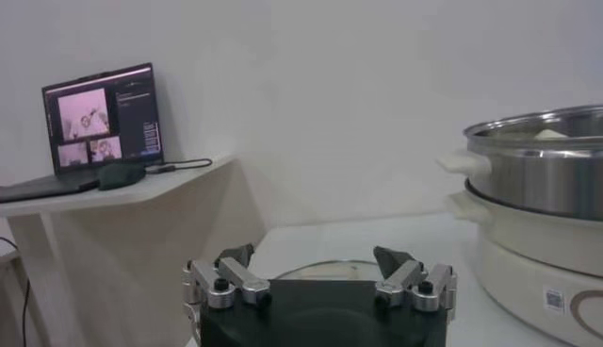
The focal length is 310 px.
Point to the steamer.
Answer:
(546, 178)

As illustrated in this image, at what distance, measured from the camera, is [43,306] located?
32.78 inches

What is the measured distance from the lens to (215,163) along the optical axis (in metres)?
0.679

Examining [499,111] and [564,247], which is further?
[499,111]

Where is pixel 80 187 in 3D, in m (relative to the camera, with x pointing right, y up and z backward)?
(-0.406, -0.022, -0.560)

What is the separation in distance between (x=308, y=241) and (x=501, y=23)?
1.966 ft

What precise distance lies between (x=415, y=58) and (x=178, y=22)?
1.879 feet

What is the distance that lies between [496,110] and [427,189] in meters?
0.217

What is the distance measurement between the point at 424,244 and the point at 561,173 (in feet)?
1.068

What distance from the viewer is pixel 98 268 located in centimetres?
98.1

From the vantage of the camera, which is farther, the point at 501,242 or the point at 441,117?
the point at 441,117

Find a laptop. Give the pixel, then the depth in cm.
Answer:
(99, 123), 82.2 cm

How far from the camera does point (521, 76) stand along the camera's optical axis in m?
0.631

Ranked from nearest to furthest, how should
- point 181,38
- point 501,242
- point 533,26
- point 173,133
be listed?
point 501,242 → point 533,26 → point 181,38 → point 173,133

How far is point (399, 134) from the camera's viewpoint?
2.303 feet

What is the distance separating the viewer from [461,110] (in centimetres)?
66.7

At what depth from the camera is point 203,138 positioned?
808 millimetres

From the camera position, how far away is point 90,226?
0.951 meters

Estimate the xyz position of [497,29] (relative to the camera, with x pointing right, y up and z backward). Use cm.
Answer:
(39.6, 29.4, -62.4)
